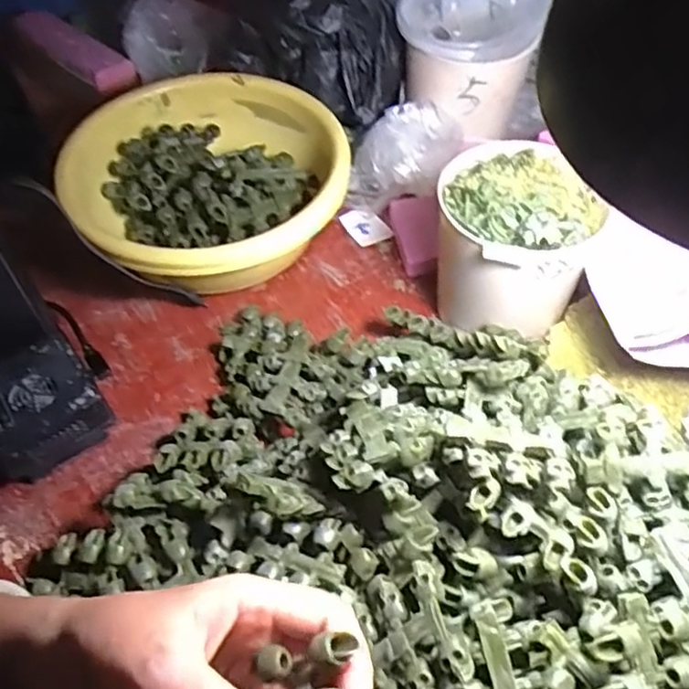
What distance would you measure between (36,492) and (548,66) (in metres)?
0.41

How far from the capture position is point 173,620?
0.26 meters

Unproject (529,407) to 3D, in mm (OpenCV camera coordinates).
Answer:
(110, 37, 392)

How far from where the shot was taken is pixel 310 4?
552 millimetres

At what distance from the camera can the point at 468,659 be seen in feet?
0.94

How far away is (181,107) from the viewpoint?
589 millimetres

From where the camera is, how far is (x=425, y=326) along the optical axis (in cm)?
47.6

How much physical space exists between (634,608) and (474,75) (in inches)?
16.61

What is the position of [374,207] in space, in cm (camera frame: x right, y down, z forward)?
(2.7, -12.3, 59.5)

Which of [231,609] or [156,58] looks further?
[156,58]

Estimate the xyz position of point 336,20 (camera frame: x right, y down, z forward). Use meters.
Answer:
(-0.006, -0.269, 0.549)

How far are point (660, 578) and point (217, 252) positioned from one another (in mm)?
331

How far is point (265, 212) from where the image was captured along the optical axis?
1.677 ft

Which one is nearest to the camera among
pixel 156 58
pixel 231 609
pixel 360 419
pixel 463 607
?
pixel 231 609

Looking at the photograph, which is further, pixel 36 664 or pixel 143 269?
pixel 143 269

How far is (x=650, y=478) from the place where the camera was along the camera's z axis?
33.0 cm

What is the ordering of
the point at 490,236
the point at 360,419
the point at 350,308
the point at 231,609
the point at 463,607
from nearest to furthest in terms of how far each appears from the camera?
1. the point at 231,609
2. the point at 463,607
3. the point at 360,419
4. the point at 490,236
5. the point at 350,308

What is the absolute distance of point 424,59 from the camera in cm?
55.5

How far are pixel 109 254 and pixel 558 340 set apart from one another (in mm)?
333

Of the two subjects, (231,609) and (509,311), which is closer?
(231,609)

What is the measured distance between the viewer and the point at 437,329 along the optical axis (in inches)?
18.47

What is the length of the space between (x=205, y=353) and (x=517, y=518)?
283 mm

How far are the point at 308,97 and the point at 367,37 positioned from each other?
0.08m
